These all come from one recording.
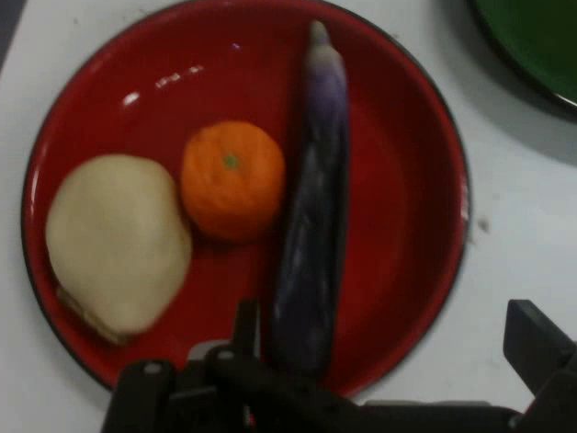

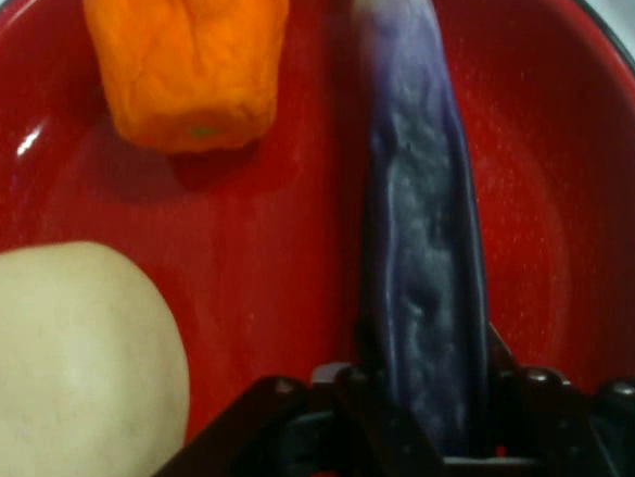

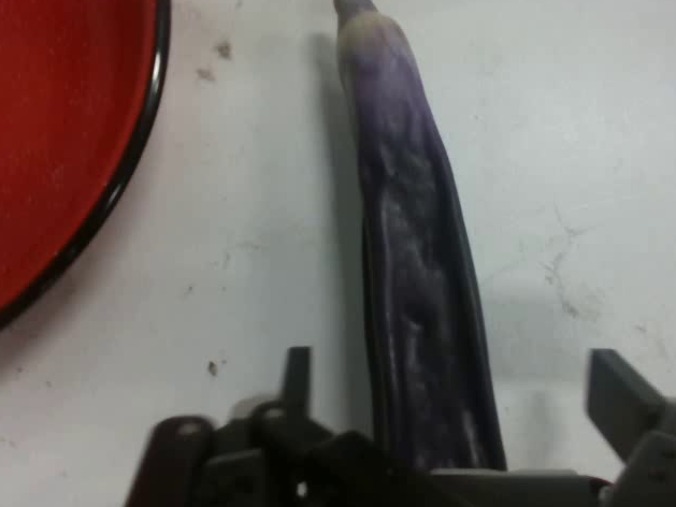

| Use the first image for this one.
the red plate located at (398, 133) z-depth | 33.4 cm |
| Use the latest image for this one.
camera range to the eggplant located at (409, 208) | 19.3 cm |
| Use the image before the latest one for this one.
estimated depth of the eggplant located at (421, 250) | 15.5 cm |
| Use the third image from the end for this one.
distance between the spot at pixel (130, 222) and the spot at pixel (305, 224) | 9.1 cm |
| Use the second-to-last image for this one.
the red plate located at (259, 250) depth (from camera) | 22.5 cm |
